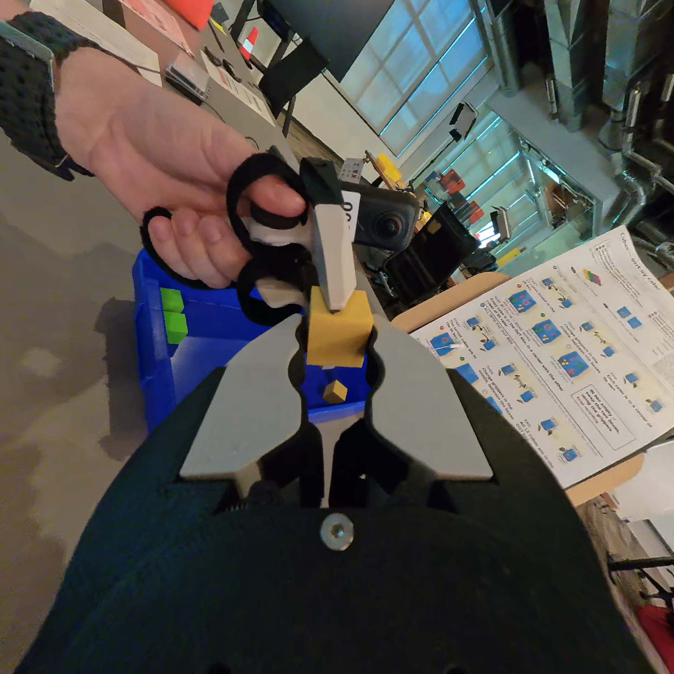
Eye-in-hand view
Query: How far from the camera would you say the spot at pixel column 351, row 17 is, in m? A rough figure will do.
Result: Approximately 2.7 metres.
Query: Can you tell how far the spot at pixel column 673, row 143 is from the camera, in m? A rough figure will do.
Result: About 3.4 metres.
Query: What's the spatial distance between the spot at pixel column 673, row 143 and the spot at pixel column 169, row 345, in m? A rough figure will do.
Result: About 5.7 metres.
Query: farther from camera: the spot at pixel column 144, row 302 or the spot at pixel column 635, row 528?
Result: That's the spot at pixel column 635, row 528.
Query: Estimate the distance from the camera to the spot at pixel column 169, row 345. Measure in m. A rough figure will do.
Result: 0.3 metres.
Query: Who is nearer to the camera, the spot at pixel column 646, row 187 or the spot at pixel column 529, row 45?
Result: I'd say the spot at pixel column 646, row 187.
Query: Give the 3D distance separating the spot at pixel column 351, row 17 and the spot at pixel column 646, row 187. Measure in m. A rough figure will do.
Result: About 4.1 metres.
